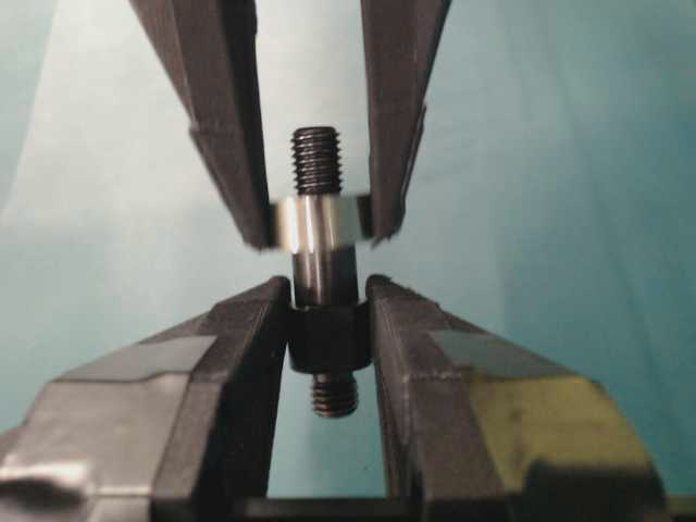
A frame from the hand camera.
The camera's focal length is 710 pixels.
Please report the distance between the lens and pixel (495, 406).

About 73 millimeters.

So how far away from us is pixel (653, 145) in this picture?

About 268 millimeters.

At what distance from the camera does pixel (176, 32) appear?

About 122 millimeters.

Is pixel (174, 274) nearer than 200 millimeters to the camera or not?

No.

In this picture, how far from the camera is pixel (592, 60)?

About 295 millimeters.

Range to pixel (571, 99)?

About 286 millimeters.

